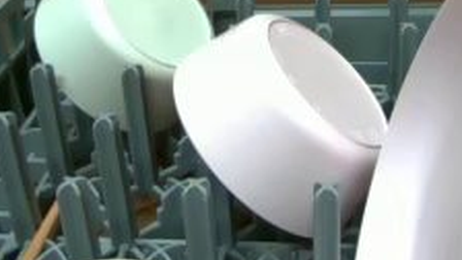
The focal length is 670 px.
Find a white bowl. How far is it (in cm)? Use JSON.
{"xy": [281, 112], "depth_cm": 29.0}
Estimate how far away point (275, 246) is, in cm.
32.3
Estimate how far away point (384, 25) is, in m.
0.499
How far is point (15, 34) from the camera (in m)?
0.462
